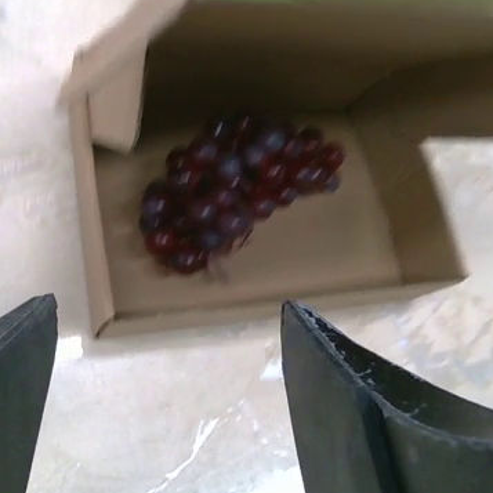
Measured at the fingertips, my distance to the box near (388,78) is 0.34 meters.
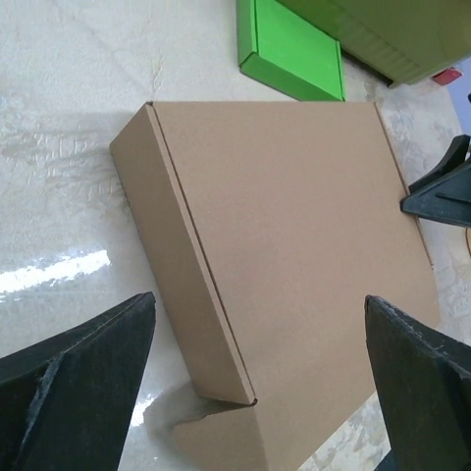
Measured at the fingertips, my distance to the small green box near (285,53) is 0.30 meters.
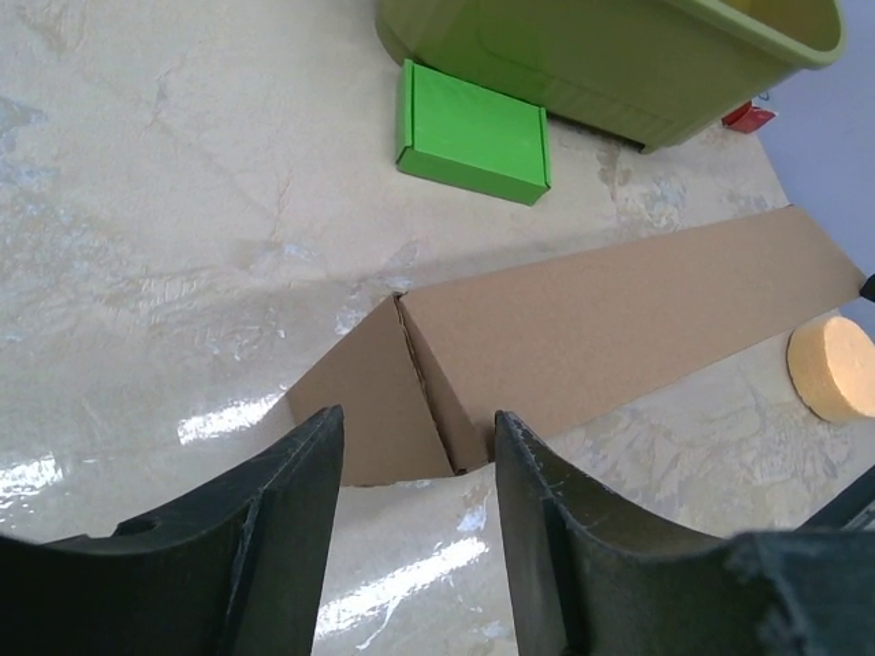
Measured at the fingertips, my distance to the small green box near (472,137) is 0.32 meters.
